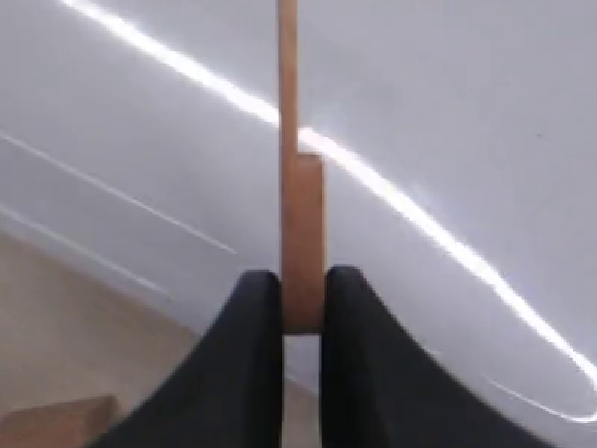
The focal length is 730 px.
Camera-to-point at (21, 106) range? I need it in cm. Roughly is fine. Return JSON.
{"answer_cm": 19}

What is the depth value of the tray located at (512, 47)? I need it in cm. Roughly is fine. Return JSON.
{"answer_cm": 20}

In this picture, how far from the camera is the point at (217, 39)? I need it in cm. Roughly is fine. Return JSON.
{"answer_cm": 19}

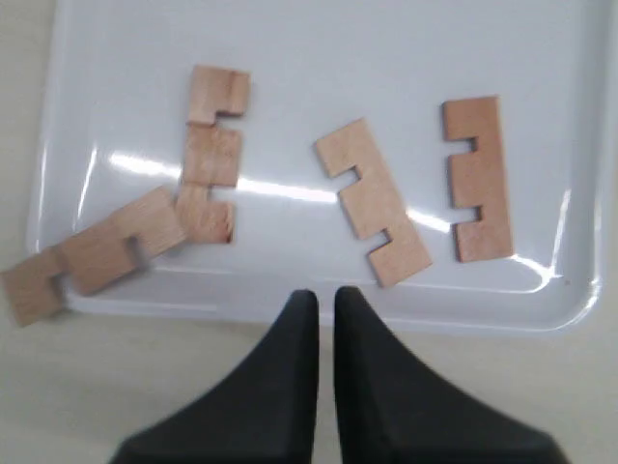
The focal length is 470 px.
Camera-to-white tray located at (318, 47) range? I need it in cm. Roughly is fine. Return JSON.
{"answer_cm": 23}

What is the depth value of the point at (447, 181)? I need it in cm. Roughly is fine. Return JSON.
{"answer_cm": 23}

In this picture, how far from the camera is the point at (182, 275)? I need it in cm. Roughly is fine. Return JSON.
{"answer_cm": 22}

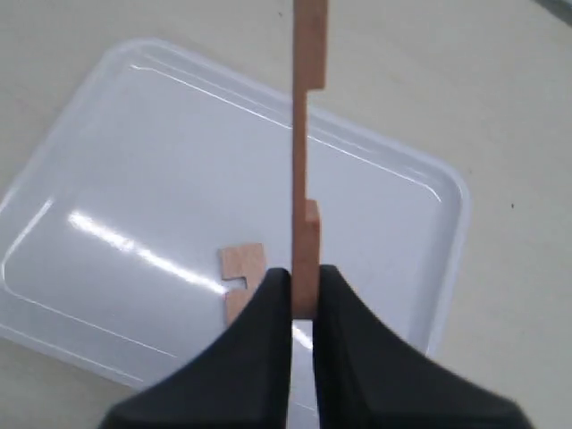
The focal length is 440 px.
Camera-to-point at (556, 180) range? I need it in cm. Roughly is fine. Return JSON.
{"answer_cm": 34}

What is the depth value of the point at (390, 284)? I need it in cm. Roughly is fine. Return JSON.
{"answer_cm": 28}

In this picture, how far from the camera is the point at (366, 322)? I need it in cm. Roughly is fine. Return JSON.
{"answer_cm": 9}

